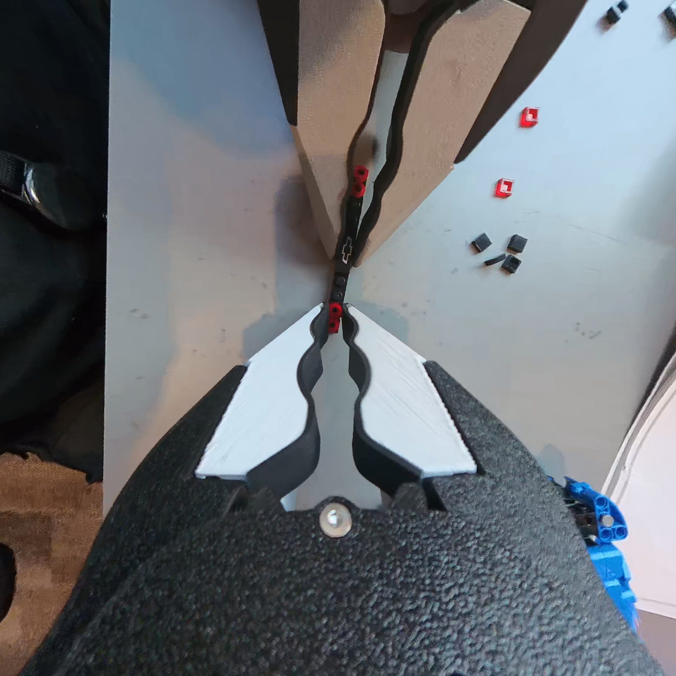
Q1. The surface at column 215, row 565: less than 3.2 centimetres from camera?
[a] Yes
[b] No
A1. b

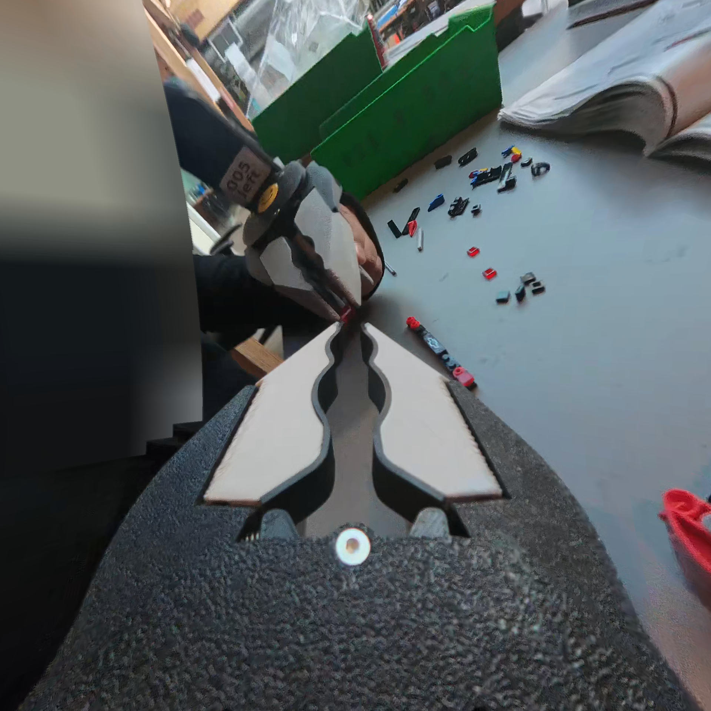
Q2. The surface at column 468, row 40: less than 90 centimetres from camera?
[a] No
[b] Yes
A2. b

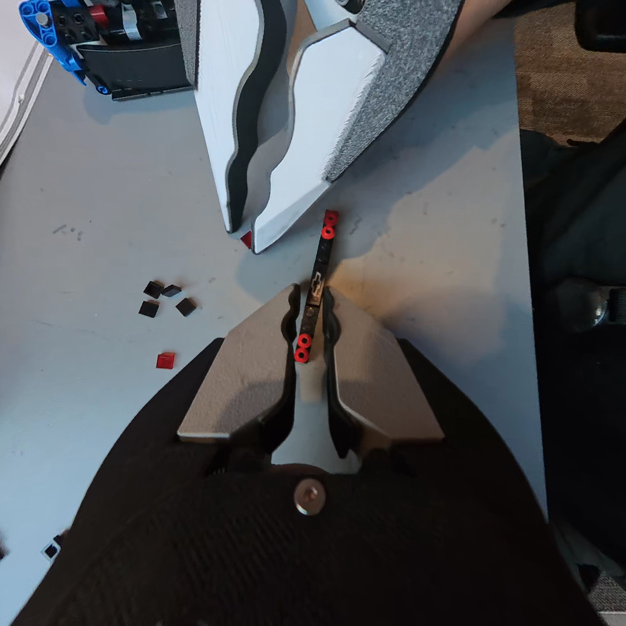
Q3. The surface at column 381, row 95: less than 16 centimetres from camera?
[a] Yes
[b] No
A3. a

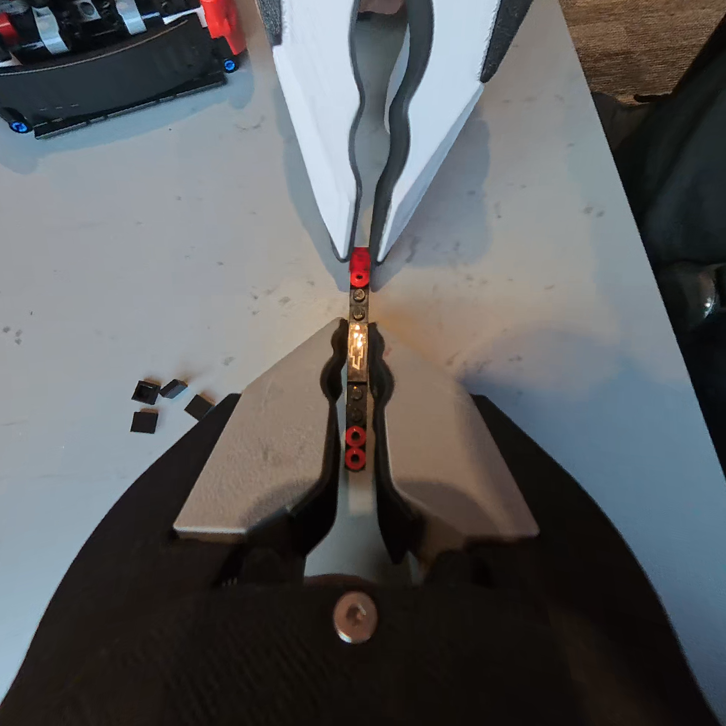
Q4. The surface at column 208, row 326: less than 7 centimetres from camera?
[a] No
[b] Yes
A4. a

